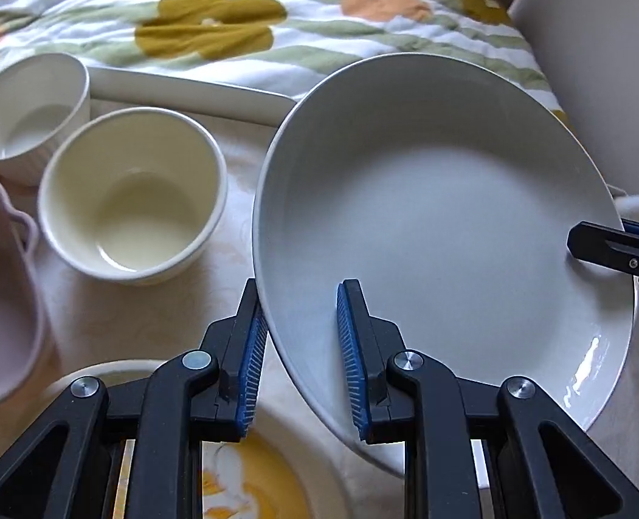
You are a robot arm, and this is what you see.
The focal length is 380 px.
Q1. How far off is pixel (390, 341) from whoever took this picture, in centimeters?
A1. 9.1 cm

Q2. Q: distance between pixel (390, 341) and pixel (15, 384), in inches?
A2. 6.7 in

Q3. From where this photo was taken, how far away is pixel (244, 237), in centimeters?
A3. 24.6 cm

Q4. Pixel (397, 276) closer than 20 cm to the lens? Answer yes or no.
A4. yes

